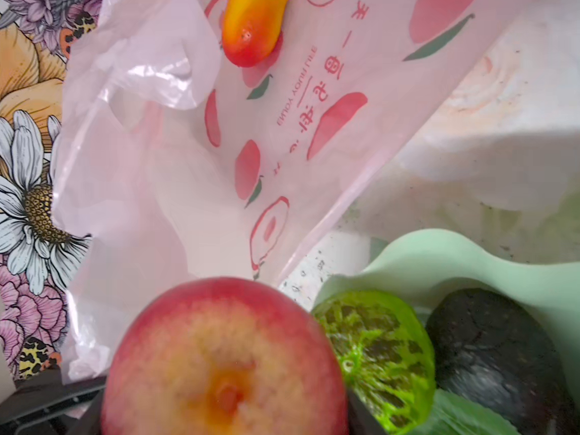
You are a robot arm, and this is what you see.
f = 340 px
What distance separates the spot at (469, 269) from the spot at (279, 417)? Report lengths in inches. 6.7 inches
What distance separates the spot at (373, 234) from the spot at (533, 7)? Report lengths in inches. 6.0 inches
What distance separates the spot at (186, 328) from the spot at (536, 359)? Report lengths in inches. 7.3 inches
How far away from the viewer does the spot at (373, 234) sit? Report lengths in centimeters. 28.3 centimeters
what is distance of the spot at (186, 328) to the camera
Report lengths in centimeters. 6.9 centimeters
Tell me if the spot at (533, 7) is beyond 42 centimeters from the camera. No
